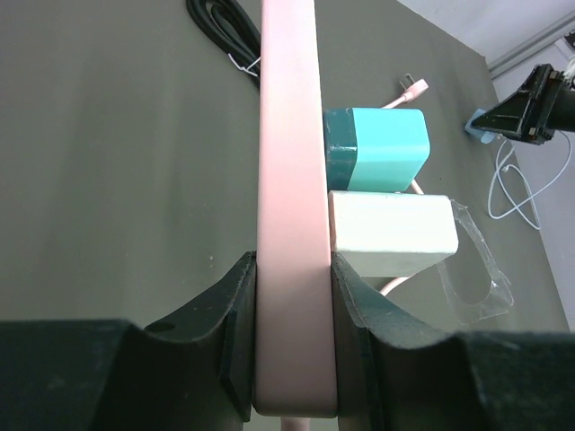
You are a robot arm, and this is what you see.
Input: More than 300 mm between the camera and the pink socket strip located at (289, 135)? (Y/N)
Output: N
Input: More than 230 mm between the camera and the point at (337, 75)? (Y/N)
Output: Y
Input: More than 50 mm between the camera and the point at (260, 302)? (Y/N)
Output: Y
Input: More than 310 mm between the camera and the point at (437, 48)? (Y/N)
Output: Y
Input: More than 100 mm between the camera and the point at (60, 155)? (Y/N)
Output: Y
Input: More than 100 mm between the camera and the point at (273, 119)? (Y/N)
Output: Y
